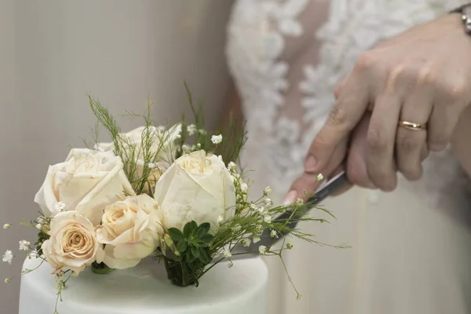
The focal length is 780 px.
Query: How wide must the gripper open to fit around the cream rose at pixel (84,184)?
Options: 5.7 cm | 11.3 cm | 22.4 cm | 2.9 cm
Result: 5.7 cm
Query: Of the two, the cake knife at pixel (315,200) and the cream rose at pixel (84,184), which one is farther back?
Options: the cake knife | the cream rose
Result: the cake knife
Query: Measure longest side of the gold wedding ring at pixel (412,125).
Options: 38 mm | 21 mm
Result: 21 mm
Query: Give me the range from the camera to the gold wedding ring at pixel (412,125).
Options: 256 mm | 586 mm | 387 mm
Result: 586 mm
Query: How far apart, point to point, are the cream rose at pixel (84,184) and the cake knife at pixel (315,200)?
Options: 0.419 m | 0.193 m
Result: 0.193 m
